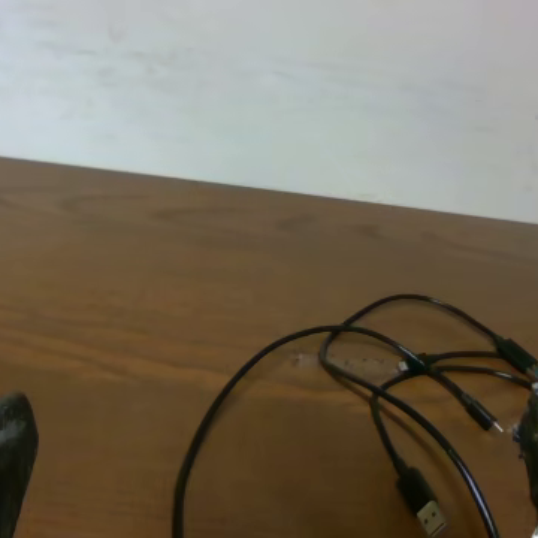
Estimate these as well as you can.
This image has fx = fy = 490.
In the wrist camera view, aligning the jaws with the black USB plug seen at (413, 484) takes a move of 7.9 centimeters to the right and 14.8 centimeters down.
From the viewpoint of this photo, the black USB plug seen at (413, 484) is 26.6 centimeters away.
